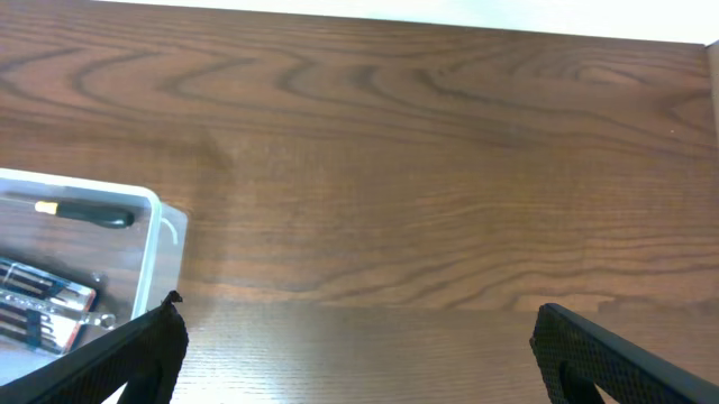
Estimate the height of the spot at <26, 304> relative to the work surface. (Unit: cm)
Its height is 1.7 centimeters.
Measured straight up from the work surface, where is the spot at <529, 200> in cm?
Its height is 0.0 centimeters.
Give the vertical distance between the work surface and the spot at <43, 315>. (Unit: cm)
Its height is 1.7 centimeters.
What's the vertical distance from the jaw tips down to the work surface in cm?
The drop is 31.8 centimeters.
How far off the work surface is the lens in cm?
The camera is at 41.7 centimeters.
